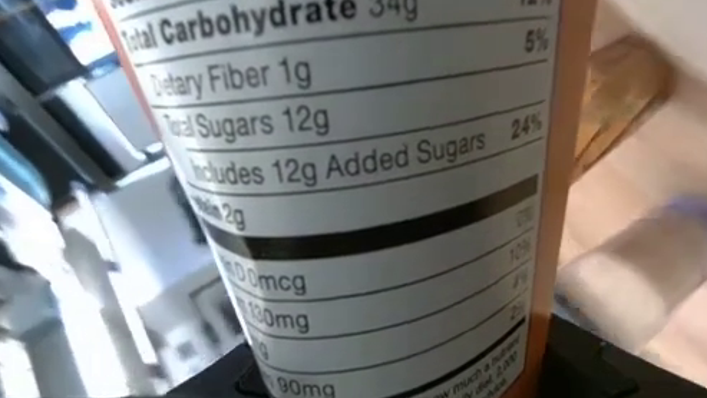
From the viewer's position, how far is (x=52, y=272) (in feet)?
11.708

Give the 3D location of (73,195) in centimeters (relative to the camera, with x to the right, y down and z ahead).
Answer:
(-220.6, -2.4, 370.4)

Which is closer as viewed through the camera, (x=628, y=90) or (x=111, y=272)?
(x=628, y=90)

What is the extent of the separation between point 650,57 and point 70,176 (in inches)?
164.43

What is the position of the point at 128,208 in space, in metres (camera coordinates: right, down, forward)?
(-1.809, 0.079, 3.767)

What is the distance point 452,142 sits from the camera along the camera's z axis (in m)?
0.047

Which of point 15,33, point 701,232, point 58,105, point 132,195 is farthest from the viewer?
point 132,195

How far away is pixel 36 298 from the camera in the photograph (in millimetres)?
3384

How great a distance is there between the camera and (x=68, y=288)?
357.3cm

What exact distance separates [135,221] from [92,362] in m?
1.121

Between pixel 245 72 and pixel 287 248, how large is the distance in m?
0.018

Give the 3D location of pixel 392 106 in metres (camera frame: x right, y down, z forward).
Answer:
(0.004, -0.009, 0.044)

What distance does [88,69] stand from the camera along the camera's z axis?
3402 mm

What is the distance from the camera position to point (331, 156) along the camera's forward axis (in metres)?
0.045

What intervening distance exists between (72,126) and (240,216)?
13.509ft

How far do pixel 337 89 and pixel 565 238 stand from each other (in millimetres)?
582

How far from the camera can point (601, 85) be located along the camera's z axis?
1.000ft

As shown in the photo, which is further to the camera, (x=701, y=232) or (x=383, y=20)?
(x=701, y=232)

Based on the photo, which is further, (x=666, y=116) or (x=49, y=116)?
(x=49, y=116)

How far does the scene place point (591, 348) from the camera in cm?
7.0

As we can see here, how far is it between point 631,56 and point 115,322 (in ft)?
13.077

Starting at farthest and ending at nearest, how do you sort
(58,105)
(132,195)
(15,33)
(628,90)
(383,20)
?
1. (132,195)
2. (58,105)
3. (15,33)
4. (628,90)
5. (383,20)

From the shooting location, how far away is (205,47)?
0.045m
